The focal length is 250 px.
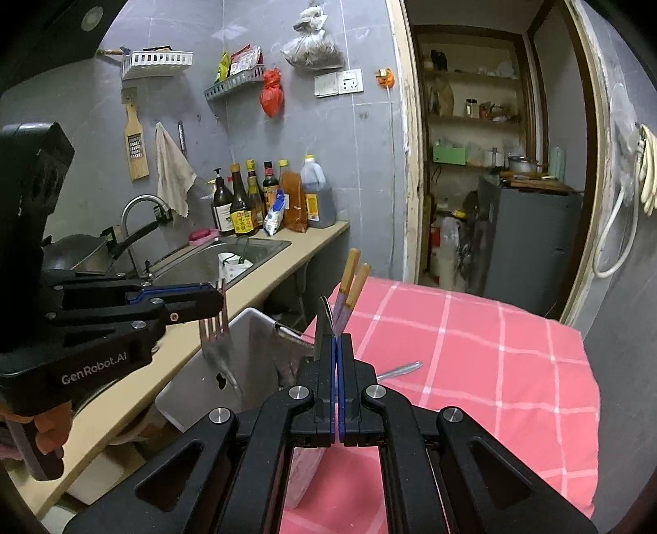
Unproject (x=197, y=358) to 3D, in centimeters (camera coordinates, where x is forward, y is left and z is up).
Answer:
(15.7, 9.5, -5.8)

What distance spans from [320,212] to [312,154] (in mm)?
224

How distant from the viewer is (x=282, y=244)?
2.473 ft

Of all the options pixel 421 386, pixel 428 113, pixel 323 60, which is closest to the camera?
pixel 421 386

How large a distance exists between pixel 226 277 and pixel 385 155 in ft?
2.083

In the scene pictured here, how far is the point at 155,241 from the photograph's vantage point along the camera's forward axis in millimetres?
755

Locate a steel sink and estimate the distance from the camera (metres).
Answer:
(198,264), 0.823 metres

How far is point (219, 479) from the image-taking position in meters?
0.046

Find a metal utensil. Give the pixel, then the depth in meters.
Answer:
(400,369), 0.323 meters

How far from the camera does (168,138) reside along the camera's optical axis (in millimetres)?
652

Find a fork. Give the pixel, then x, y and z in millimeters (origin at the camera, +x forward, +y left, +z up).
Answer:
(214,328), at (165, 83, -36)

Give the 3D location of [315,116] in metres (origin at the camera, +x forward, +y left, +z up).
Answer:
(0.747, 0.050, 0.559)

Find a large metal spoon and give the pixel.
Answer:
(328, 309)

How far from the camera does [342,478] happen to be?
0.675 ft

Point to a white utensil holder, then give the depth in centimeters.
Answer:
(255,328), 20.4 centimeters

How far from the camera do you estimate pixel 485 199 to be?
3.702 feet

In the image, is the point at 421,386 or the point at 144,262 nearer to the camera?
the point at 421,386

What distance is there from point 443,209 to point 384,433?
2.014 meters

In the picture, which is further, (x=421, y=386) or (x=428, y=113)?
(x=428, y=113)

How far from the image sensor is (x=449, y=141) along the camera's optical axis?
1.598m

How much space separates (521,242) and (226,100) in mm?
1487

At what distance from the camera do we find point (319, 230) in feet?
2.771
